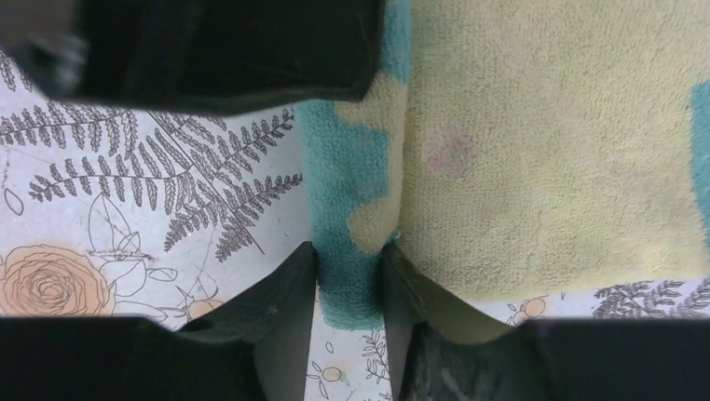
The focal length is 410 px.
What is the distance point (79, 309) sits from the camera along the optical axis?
148 mm

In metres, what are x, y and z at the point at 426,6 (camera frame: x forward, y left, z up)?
(0.118, -0.021, 0.057)

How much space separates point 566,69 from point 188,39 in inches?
4.93

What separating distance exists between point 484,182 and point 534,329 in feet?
0.36

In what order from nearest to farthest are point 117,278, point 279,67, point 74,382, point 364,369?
point 74,382, point 279,67, point 117,278, point 364,369

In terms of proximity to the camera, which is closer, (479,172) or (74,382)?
(74,382)

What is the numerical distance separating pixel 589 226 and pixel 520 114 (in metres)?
0.05

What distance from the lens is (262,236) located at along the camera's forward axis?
0.15 meters

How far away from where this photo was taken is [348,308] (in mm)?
141

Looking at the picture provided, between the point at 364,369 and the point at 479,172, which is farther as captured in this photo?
the point at 364,369

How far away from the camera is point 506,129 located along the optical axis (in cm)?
13.3

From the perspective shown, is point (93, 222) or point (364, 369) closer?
point (93, 222)

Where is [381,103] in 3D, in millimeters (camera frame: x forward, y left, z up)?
(116, -8, 28)

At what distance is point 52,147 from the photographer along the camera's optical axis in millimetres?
127

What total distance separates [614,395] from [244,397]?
0.05 m

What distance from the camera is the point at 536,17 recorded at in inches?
4.82

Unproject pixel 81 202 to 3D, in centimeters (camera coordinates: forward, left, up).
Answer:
(13.4, 9.3, -0.1)

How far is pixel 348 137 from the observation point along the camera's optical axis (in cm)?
11.8

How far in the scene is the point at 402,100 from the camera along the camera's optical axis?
0.12 meters

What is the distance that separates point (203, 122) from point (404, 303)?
0.09 meters

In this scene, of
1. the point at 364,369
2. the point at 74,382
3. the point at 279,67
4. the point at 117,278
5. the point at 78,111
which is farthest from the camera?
the point at 364,369

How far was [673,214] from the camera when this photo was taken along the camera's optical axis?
0.15m

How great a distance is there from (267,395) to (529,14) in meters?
0.12
